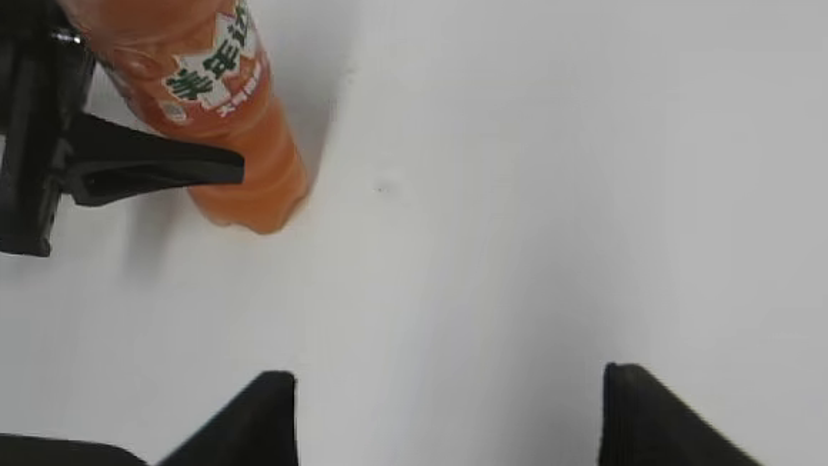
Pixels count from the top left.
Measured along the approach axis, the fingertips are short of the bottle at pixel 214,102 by 8.1 in.
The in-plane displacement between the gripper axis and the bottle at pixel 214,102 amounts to 3.8 in left and 0.7 in up.
